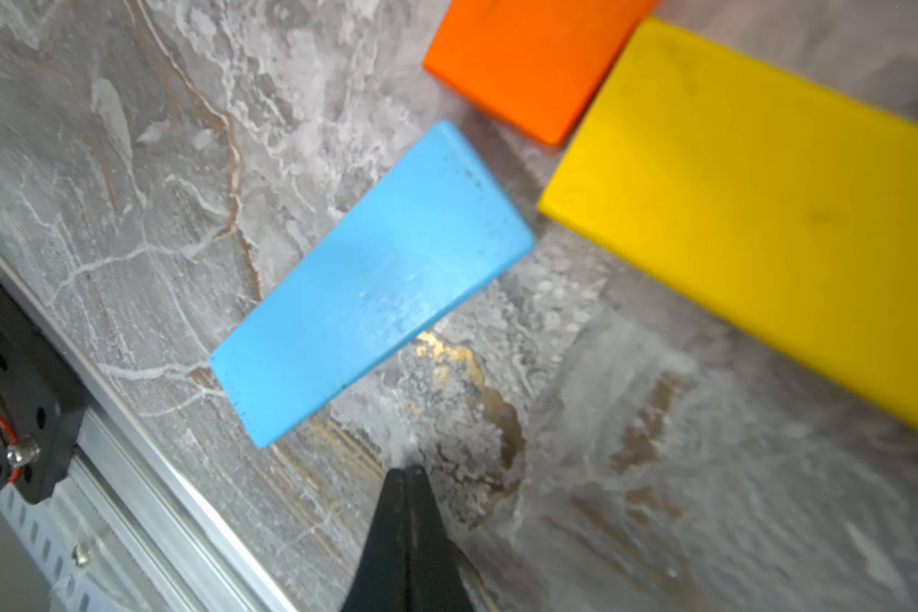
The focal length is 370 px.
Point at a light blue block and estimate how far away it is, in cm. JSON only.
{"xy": [435, 231], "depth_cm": 7.1}
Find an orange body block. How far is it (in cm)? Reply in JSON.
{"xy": [540, 20], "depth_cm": 6.0}
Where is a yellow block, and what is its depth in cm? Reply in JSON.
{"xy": [772, 195], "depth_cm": 5.1}
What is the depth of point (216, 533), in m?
0.13
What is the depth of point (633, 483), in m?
0.08
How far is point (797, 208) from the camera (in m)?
0.05
